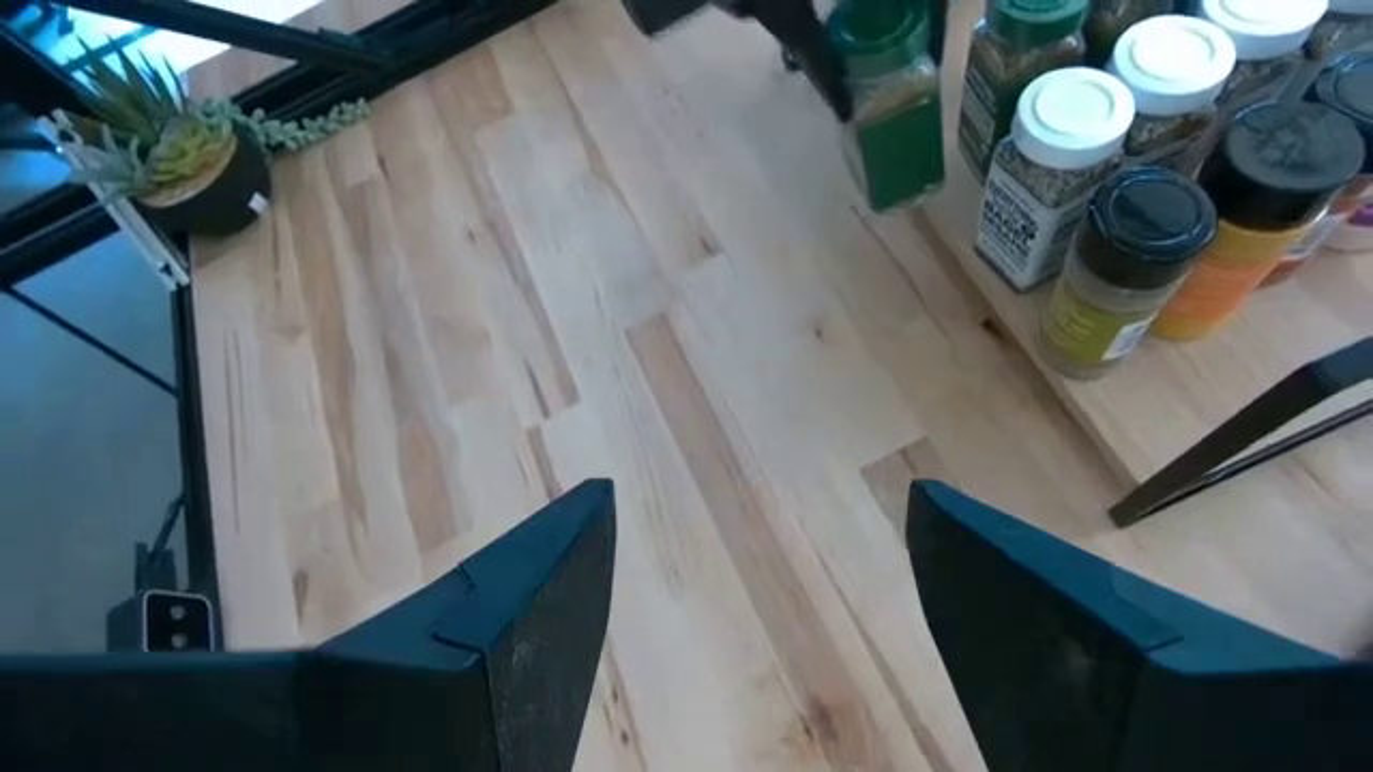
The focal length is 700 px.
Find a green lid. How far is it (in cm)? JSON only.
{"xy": [880, 35], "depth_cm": 29.3}
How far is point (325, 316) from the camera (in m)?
0.539
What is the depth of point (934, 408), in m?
0.404
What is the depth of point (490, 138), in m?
0.582
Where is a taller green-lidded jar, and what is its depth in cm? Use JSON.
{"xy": [908, 95], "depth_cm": 31.5}
